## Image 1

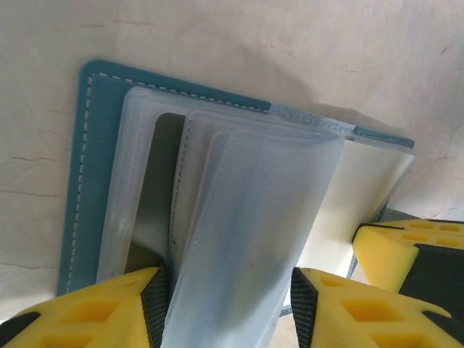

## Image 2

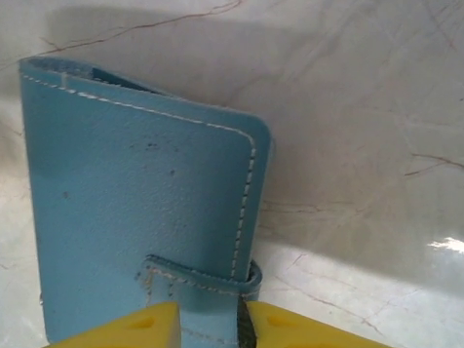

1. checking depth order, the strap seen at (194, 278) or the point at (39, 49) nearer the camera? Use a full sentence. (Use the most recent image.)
Comparing how far the strap seen at (194, 278) and the point at (39, 49) are from the camera, the nearer is the strap seen at (194, 278).
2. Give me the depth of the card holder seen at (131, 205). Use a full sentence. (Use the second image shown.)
The camera is separated from the card holder seen at (131, 205) by 3.7 inches.
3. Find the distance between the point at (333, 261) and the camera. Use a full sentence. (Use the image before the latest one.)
Relative to the camera, the point at (333, 261) sits at a depth of 6.1 inches.
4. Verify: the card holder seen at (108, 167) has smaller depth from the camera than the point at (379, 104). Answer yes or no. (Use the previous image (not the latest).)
Yes
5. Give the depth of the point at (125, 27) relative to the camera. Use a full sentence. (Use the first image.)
The z-distance from the camera to the point at (125, 27) is 2.8 inches.
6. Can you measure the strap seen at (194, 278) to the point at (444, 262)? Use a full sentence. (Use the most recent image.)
The strap seen at (194, 278) and the point at (444, 262) are 2.4 inches apart.
